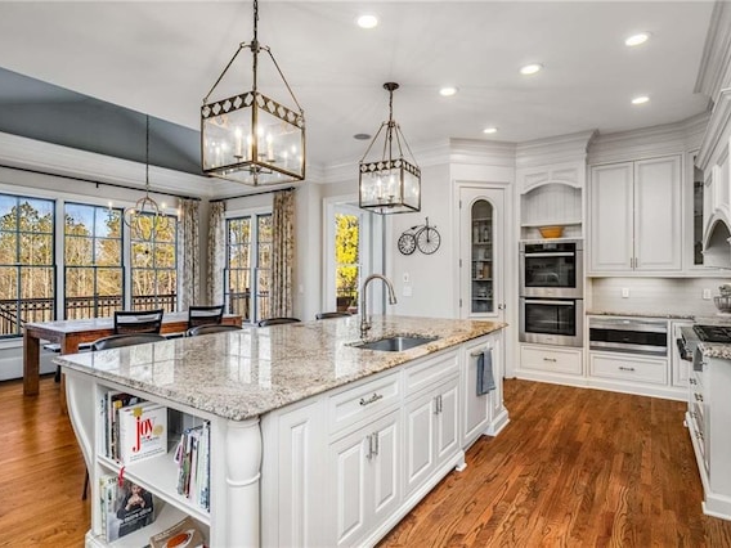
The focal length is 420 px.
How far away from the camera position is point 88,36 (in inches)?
117

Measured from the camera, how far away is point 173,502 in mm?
1695

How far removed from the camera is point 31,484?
2.80 m

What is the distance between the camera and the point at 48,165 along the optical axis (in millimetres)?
5580

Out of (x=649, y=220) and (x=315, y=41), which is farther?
(x=649, y=220)

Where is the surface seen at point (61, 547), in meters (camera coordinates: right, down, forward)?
(-1.49, 1.34, 2.15)

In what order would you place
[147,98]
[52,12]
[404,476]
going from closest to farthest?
[404,476], [52,12], [147,98]

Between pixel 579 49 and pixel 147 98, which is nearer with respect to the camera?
pixel 579 49

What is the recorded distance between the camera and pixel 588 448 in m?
3.20

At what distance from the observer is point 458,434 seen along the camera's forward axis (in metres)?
2.89

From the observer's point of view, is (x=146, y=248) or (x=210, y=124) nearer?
(x=210, y=124)

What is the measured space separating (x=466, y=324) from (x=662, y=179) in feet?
10.3

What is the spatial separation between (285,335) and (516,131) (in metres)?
3.61

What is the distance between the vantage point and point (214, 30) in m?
2.85

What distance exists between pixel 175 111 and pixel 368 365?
3.66 m

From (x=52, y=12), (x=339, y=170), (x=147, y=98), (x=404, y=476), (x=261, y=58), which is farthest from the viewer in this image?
(x=339, y=170)

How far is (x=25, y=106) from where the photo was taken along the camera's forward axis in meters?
5.46

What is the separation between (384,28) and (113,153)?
509cm

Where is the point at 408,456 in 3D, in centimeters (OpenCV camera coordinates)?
(24, 99, 230)

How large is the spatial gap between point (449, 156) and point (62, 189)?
5228mm

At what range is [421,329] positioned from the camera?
3.23 m

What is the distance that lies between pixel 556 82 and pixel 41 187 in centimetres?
632

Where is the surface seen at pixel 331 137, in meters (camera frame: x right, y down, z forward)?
(-0.40, -1.64, 5.12)
